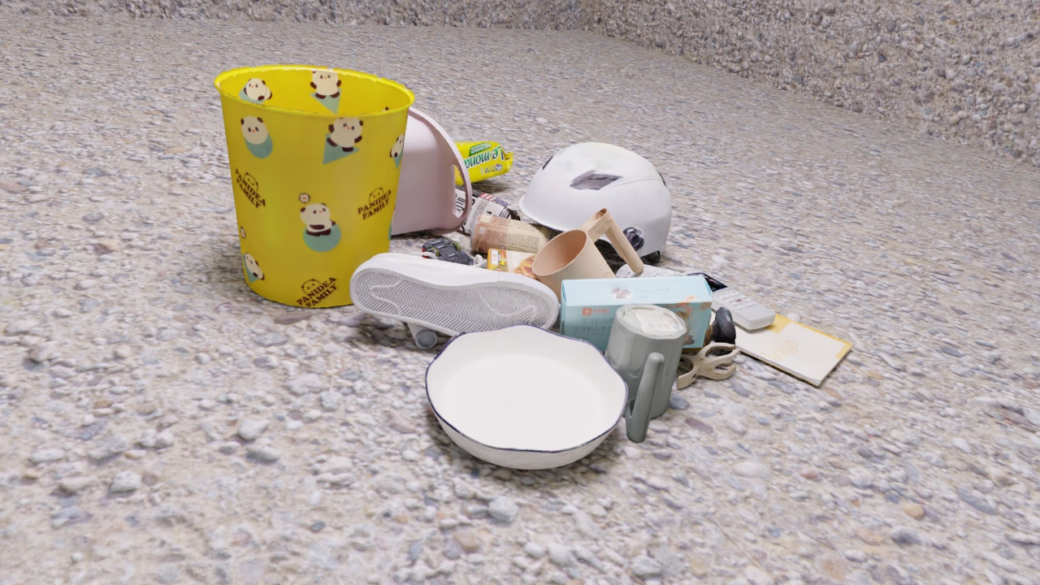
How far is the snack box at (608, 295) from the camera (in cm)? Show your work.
Endpoints: (559, 316), (711, 312)
Physical size ~ 18.0 cm
Apparent size = sqrt((711 - 559)**2 + (316 - 312)**2) = 152 px
Focal length ~ 750 px
Distance from the camera = focal length * physical size / apparent size = 750 * 18.0 / 152 = 88.8 cm
